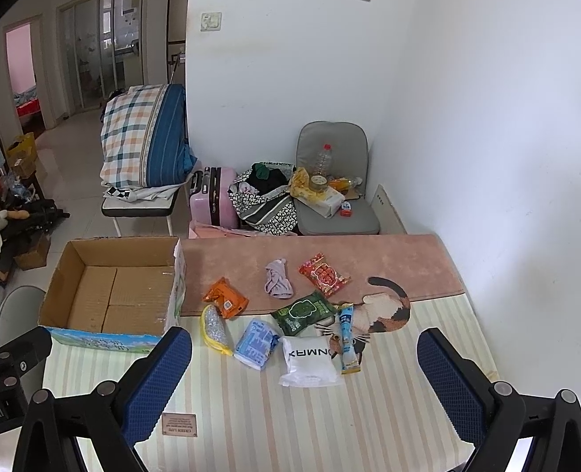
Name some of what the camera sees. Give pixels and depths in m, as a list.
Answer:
- orange packet (226, 297): 0.584 m
- pink suitcase (212, 199): 1.232 m
- empty cardboard box (116, 286): 0.593 m
- pink mat (305, 255): 0.749 m
- lilac cloth (277, 283): 0.629 m
- red packet (324, 277): 0.667 m

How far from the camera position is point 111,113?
114.4 cm

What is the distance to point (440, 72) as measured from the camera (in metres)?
0.768

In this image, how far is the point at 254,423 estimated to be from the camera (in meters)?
0.437

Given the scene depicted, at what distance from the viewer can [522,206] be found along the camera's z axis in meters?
0.503

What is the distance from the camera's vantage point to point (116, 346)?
459 millimetres

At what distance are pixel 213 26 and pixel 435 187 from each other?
3.712 feet

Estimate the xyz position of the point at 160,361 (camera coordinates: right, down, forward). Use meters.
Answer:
(-0.047, 0.044, 0.082)

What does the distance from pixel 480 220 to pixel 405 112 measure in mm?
635

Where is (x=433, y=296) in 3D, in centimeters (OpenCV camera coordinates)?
(41.3, 17.0, 69.5)

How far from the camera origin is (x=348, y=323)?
1.951 feet

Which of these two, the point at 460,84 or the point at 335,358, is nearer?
the point at 335,358

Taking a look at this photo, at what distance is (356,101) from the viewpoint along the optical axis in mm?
1220

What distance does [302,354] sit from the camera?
0.504 metres

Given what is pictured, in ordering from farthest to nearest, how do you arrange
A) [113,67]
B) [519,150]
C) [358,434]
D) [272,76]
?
1. [113,67]
2. [272,76]
3. [519,150]
4. [358,434]

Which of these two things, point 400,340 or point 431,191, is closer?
point 400,340

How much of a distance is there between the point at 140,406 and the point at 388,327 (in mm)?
648

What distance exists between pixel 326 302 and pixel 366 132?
1.069 meters
